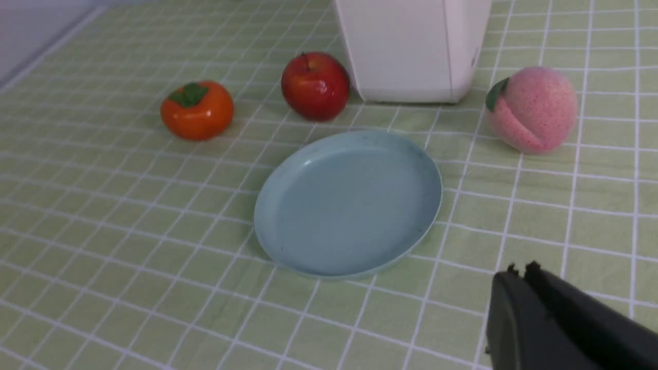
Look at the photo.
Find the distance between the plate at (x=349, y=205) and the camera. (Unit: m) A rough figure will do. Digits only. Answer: 0.46
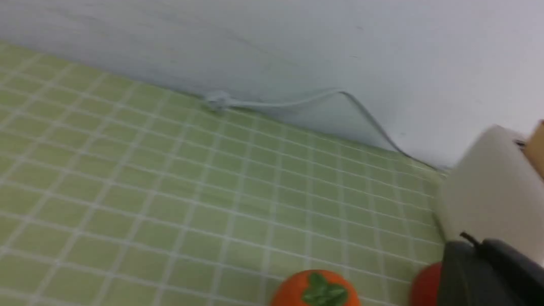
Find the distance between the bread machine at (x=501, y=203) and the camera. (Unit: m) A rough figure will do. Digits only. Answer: 0.50
